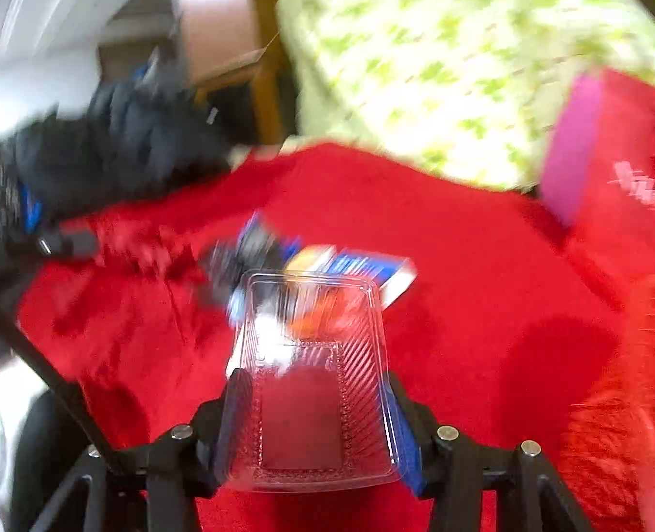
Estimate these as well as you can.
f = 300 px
### is the spot at pixel (427, 149) more distant from the lens than the spot at pixel (104, 396)
a: No
b: Yes
b

### I need to know if the spot at pixel (182, 126) is closer than 0.3 m to the camera.
a: Yes
b: No
b

### Compare the depth of the spot at pixel (318, 497) and the spot at pixel (534, 322). Which is farther?
a: the spot at pixel (318, 497)
b: the spot at pixel (534, 322)
b

